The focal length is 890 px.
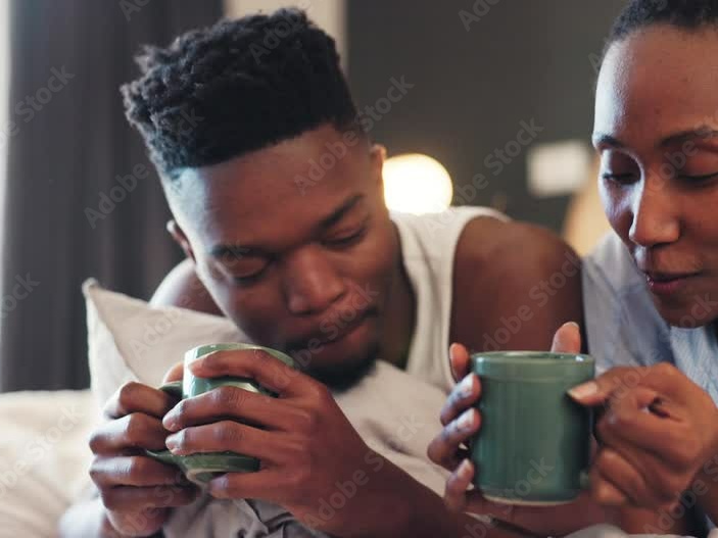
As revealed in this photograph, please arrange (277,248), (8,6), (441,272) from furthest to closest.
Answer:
1. (8,6)
2. (441,272)
3. (277,248)

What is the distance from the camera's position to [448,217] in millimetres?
1412

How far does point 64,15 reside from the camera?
253 cm

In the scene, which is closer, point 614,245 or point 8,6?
point 614,245

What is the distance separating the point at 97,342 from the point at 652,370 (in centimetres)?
92

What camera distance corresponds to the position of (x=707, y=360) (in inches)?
45.5

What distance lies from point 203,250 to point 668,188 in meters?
0.59

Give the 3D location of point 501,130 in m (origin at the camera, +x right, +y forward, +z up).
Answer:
(0.49, 3.02, 0.47)

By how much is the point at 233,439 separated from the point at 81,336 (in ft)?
5.99

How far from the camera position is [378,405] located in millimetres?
1145

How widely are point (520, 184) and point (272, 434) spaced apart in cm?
225

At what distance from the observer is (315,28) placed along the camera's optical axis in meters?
1.30

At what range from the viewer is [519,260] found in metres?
1.28

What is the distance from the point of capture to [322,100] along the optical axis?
1.20 m

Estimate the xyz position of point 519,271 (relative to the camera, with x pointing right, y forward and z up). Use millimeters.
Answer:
(229, 1262, -3)

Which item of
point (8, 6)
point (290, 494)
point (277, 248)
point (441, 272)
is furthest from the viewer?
point (8, 6)

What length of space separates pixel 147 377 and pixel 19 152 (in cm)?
134

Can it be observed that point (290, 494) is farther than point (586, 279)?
No

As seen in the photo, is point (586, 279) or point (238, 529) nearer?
point (238, 529)

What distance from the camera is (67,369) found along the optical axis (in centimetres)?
252

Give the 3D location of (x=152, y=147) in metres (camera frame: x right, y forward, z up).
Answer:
(-0.28, 1.25, 0.17)

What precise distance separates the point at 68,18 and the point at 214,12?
1.81 ft

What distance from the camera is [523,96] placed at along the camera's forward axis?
9.73ft
